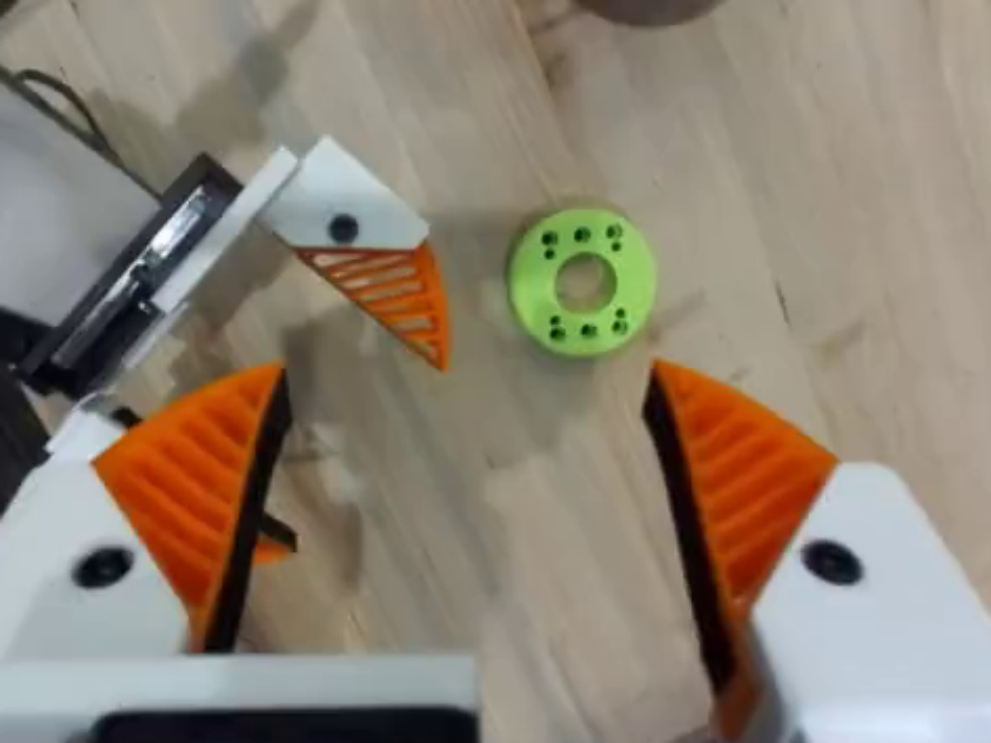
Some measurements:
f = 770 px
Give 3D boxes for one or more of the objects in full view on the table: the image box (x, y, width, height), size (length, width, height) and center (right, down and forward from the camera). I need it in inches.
green ring: [507, 209, 151, 149]; [3.3, 3.2, 0.8]; [1.9, -2.1, 18.0] in

